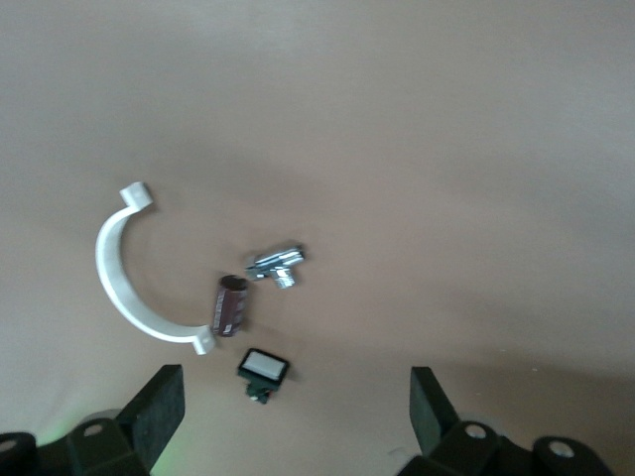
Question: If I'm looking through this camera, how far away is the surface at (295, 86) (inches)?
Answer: 13.0 in.

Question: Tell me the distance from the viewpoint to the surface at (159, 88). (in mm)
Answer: The camera is 359 mm from the surface at (159, 88).

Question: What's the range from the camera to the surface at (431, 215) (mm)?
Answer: 338 mm.

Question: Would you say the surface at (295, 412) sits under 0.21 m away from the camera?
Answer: no

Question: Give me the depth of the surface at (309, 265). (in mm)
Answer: Somewhere near 384 mm.

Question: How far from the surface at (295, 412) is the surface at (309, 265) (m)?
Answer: They're about 0.194 m apart.

